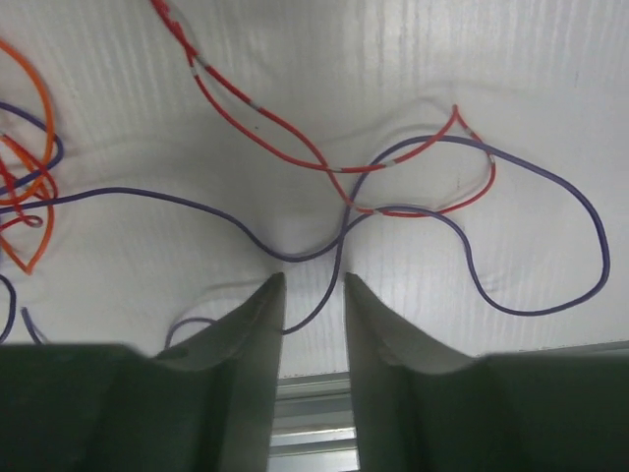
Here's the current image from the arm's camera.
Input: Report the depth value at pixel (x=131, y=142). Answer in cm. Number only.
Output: 13.6
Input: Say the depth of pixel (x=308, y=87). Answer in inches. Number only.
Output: 5.2
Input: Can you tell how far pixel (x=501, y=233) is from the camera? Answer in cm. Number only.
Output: 16.3
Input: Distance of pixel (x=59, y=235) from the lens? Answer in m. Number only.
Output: 0.149
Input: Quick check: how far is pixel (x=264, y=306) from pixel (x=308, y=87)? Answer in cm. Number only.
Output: 7.6
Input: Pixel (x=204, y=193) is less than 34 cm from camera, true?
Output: Yes
